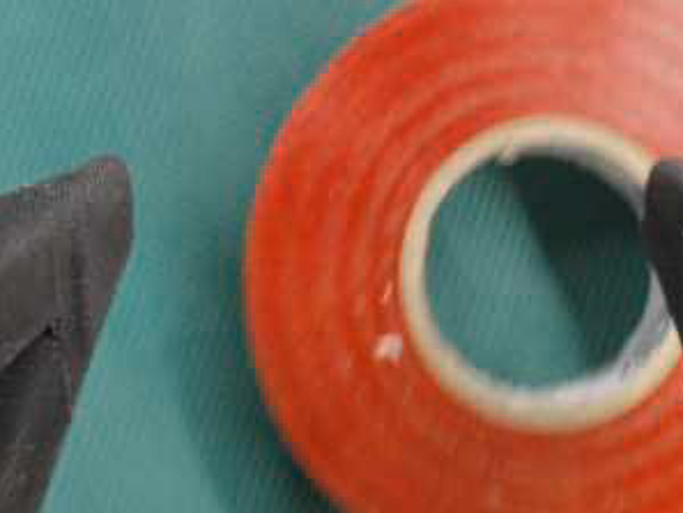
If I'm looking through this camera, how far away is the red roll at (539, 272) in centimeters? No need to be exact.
20 centimeters

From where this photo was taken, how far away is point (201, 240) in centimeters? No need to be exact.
20 centimeters

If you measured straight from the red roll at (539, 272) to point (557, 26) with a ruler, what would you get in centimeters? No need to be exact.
3 centimeters

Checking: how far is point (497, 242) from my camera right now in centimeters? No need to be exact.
20 centimeters

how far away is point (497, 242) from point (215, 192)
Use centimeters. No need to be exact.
4 centimeters

